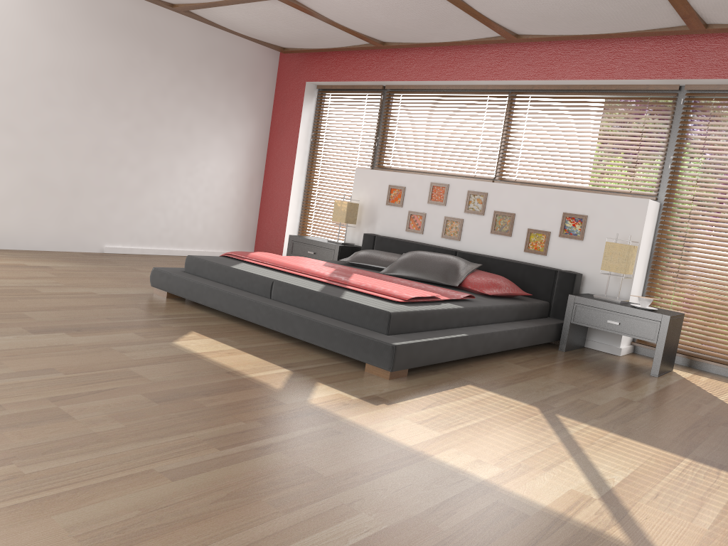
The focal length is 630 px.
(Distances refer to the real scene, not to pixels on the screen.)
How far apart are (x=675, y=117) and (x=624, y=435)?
305 centimetres

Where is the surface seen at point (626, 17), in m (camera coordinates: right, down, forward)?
(1.76, -1.71, 4.23)

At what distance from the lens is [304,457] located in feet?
6.84

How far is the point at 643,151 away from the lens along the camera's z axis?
4989mm

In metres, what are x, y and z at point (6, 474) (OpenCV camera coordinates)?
(-0.96, 0.54, 1.69)

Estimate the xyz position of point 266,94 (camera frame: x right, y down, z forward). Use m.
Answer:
(-1.13, -2.08, 7.33)

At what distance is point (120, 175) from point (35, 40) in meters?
1.36

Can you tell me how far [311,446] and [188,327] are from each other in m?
1.70

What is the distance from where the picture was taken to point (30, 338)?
117 inches

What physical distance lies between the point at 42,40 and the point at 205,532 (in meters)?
5.20

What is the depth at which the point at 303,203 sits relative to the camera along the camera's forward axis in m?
7.39

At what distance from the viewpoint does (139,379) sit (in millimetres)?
2604

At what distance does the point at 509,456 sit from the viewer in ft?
7.77

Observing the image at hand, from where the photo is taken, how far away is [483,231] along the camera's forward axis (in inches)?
219

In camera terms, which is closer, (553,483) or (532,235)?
(553,483)

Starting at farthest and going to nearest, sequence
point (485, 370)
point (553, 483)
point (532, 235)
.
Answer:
point (532, 235) > point (485, 370) > point (553, 483)

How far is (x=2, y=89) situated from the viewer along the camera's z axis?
5215 mm

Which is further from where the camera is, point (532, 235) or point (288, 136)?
point (288, 136)

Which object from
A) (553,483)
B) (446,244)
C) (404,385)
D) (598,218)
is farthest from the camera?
(446,244)

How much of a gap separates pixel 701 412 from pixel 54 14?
575 centimetres

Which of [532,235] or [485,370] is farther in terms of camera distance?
[532,235]

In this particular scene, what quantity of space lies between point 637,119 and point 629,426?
3.00 m

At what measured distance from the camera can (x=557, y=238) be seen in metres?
5.13
